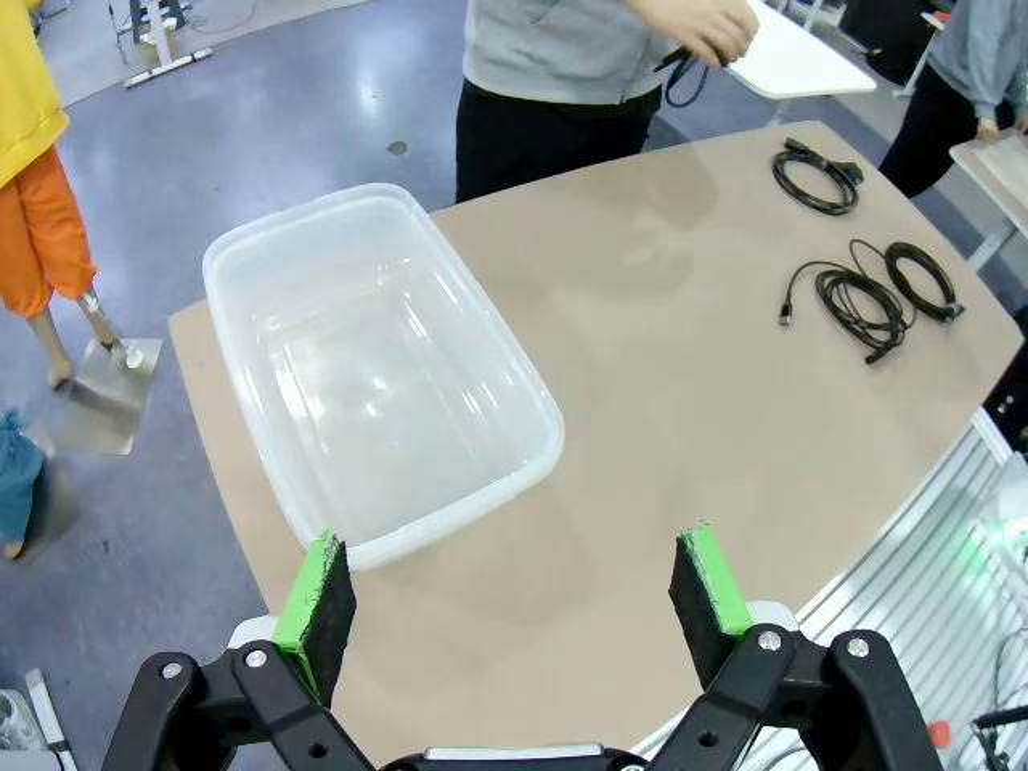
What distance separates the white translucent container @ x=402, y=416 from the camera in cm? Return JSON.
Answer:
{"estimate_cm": 53.1}
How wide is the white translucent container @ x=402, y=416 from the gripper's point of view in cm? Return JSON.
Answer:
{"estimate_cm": 21.1}
